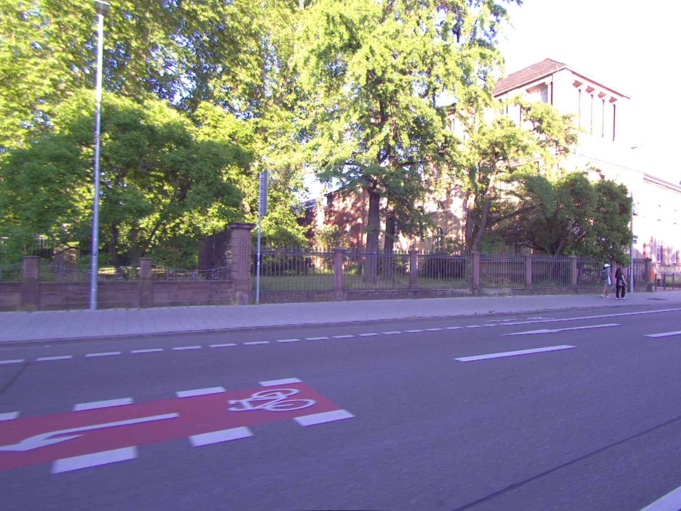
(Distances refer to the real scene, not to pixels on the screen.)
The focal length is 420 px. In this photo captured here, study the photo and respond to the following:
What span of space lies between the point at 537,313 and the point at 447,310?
129 inches

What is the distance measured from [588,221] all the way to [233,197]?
1917cm

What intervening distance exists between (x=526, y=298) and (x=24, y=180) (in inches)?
723

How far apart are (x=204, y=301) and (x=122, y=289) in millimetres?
2476

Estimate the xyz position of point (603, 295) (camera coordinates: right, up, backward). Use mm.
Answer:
(13107, -1911, -20792)

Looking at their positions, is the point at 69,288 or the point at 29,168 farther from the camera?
the point at 69,288

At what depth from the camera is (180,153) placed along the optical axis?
13.9 m

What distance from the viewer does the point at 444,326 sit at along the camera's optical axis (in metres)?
10.7

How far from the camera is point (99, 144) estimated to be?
12993 mm

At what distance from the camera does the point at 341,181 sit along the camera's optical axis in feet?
56.3

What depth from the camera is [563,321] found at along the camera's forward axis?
11820 mm

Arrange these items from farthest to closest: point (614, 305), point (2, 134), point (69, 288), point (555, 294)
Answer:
point (2, 134), point (555, 294), point (614, 305), point (69, 288)

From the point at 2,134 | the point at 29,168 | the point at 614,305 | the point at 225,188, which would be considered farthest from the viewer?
the point at 2,134

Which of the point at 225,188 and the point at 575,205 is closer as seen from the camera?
the point at 225,188

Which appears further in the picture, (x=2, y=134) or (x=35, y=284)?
(x=2, y=134)

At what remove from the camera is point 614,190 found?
23.5 metres

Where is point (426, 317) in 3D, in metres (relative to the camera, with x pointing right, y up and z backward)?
(2.69, -1.84, -13.01)

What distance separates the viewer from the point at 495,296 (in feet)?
60.6

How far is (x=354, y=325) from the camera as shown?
436 inches

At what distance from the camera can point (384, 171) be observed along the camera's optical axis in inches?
699

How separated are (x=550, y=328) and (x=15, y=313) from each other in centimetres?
1368

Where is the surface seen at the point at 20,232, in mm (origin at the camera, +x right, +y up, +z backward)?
(-10817, 747, -14231)

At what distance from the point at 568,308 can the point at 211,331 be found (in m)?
13.4
